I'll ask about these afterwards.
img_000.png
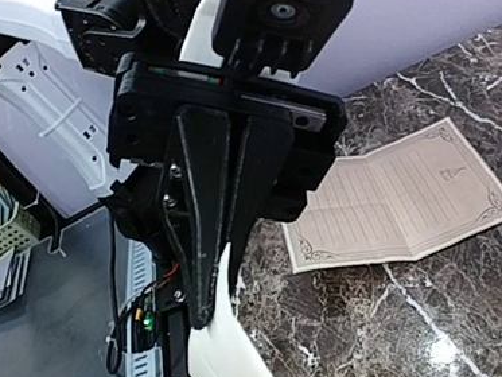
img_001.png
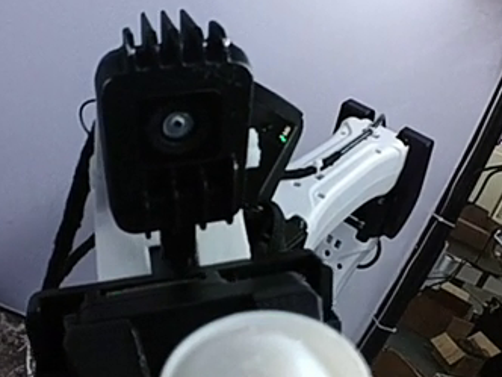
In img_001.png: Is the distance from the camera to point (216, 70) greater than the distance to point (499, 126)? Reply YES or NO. NO
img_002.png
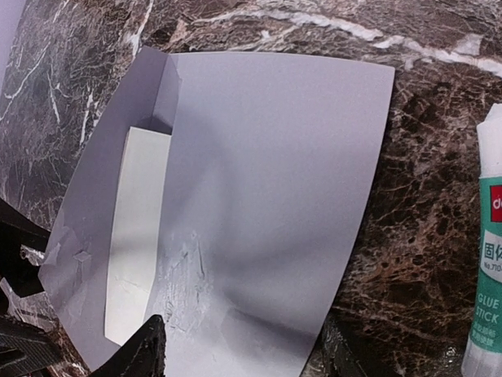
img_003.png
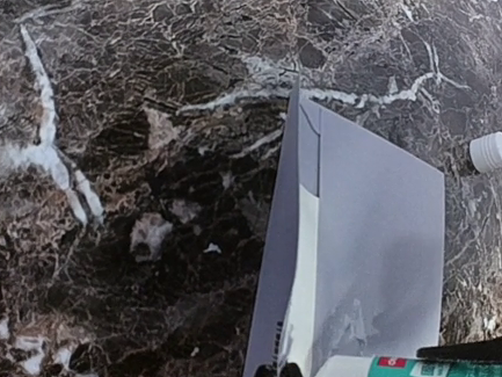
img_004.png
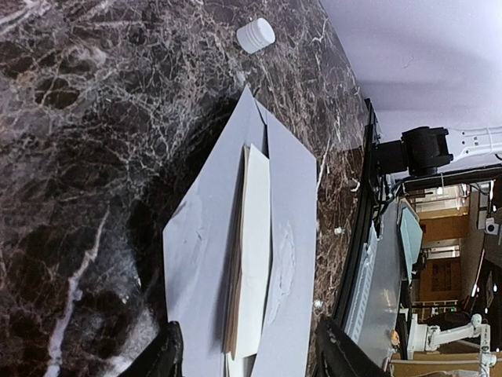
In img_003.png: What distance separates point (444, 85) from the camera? 24.1 centimeters
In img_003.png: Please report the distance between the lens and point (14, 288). 9.9 centimeters
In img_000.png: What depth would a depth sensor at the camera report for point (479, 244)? 42.7 centimeters
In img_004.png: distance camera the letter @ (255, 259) 15.6 centimeters
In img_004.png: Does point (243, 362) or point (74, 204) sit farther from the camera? point (243, 362)
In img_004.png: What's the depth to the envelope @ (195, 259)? 12.6 centimeters
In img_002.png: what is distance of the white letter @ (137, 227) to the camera 13.2 centimeters
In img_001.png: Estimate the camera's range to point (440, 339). 332.7 centimeters
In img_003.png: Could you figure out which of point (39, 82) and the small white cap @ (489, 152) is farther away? the small white cap @ (489, 152)
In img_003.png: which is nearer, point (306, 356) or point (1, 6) point (1, 6)
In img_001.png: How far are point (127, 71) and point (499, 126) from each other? 77.6 centimeters
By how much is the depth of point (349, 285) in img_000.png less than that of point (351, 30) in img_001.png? 22.9 centimeters
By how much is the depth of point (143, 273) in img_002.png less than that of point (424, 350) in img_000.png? 24.5 centimeters
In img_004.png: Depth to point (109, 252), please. 10.0 centimeters
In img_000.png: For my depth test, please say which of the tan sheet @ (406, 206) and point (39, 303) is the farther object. point (39, 303)
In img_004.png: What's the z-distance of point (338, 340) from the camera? 7.2 centimeters
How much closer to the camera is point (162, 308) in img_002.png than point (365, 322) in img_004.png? 23.2 centimeters
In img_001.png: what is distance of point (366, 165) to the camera 40.1 centimeters
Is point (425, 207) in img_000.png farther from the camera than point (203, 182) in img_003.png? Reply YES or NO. YES
